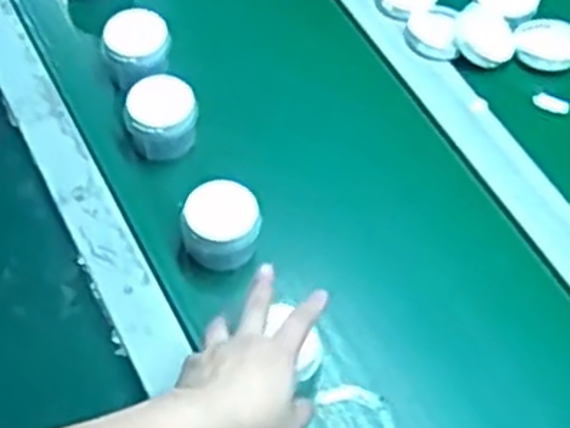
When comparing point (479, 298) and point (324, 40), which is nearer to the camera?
point (479, 298)

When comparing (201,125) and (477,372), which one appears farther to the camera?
(201,125)

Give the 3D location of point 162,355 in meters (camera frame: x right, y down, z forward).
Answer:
(-0.101, 0.117, 0.753)

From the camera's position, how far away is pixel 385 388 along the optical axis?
74.8 cm

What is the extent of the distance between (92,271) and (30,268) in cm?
5.9

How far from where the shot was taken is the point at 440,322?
0.787 metres

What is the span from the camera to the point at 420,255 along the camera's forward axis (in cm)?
83.3

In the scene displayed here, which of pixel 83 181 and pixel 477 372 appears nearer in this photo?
pixel 477 372

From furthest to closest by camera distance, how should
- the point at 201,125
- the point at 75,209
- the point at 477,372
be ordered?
the point at 201,125 > the point at 75,209 > the point at 477,372

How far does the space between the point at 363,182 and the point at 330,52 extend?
16.2 cm

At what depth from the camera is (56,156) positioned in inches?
34.30

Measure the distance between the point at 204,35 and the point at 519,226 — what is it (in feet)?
1.253

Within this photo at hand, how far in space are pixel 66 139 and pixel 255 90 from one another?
0.647 feet

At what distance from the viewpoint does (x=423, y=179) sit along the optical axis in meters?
0.877

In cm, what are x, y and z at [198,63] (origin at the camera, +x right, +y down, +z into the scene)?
(-9.1, -15.4, 96.8)

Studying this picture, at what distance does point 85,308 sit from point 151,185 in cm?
15.1

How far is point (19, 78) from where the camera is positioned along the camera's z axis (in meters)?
0.929

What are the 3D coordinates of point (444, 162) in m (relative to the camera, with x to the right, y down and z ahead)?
(0.145, -0.046, 0.881)

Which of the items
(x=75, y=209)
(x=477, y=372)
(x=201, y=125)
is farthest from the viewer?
(x=201, y=125)

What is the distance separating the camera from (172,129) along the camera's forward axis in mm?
846

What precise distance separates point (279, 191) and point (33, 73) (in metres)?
0.285

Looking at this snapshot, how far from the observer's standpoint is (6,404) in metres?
0.740

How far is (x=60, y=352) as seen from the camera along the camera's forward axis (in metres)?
0.757
